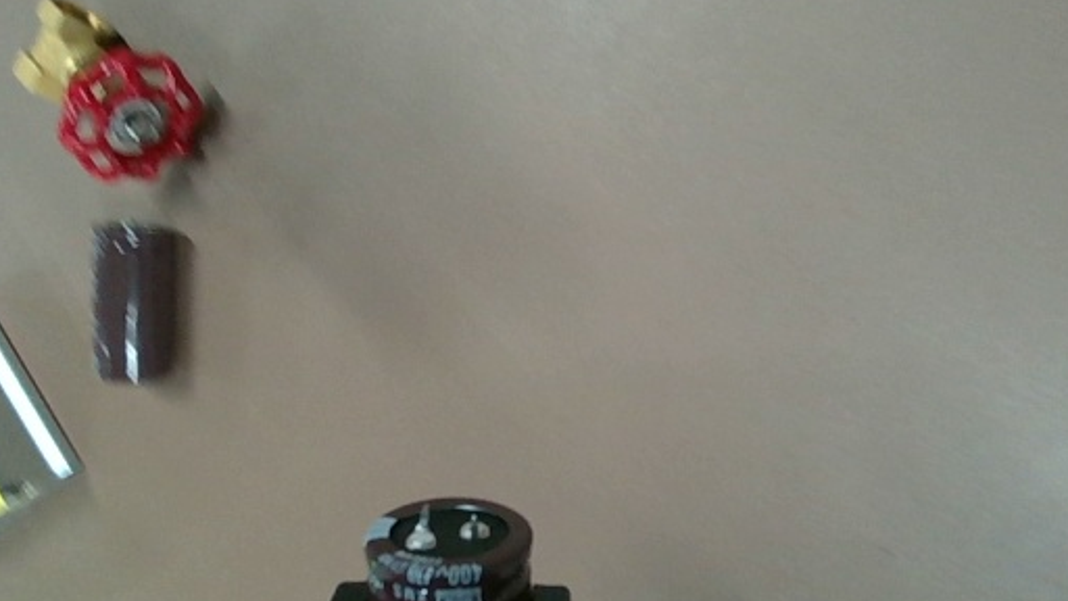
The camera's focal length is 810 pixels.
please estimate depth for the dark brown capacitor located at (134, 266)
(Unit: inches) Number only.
12.4

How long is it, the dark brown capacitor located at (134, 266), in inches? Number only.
2.4

